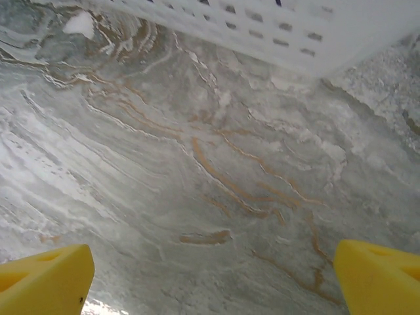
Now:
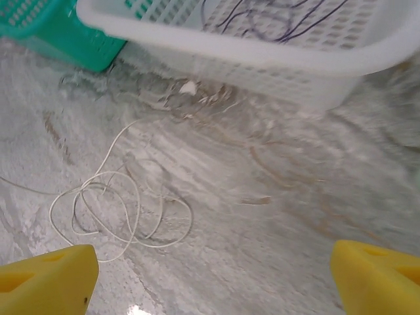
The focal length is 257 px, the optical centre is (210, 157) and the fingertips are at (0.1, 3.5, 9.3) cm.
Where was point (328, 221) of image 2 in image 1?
[325, 272]
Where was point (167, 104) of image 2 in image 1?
[40, 52]
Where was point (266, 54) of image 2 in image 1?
out of view
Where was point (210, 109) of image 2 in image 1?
[121, 67]
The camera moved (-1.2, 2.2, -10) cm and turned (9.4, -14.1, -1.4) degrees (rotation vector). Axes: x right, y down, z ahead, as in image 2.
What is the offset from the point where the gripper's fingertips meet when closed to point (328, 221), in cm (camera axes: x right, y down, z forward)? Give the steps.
Match in image 1: (325, 272)
Lens distortion: small
Corrected for the turn = (325, 272) rotated by (-9.4, 14.1, 1.4) degrees = (427, 358)
Shift in y = 358 - 221 = 137 px
Pixels from centre = 358 - 157 = 201 px
Depth = (focal length × move down - pixels from centre × move ahead) / shift = (257 × 2.2 - 201 × (-10)) / 137 = (565.4 - (-2010)) / 137 = 2575.4 / 137 = 18.8 cm
Right of the camera = (x - centre x) × depth / focal length = (328 - 210) × 18.8 / 257 = 8.6 cm
Down from the camera = (y - centre y) × depth / focal length = (221 - 157) × 18.8 / 257 = 4.7 cm
Offset = (right, down, depth) - fingertips = (8.6, 4.7, 18.8) - (0.1, 3.5, 9.3) = (8.5, 1.2, 9.5) cm
Would the fingertips close on that exact spot? no
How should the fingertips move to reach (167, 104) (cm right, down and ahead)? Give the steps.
Match in image 1: (40, 52)
Lens distortion: small
Corrected for the turn = (40, 52) rotated by (-9.4, 14.1, 1.4) degrees = (127, 105)
Shift in x = 127 - 167 = -40 px
Pixels from centre = 127 - 210 = -83 px
Depth = (focal length × move right - pixels from centre × move ahead) / shift = (257 × (-1.2) - (-83) × (-10)) / (-40) = (-308.4 - 830) / (-40) = -1138.4 / (-40) = 28.5 cm
Right of the camera ≈ -4.9 cm
Down from the camera ≈ -6.0 cm
Offset = (right, down, depth) - fingertips = (-4.9, -6.0, 28.5) - (0.1, 3.5, 9.3) = (-5.0, -9.5, 19.2) cm
Would the fingertips close on that exact spot? no
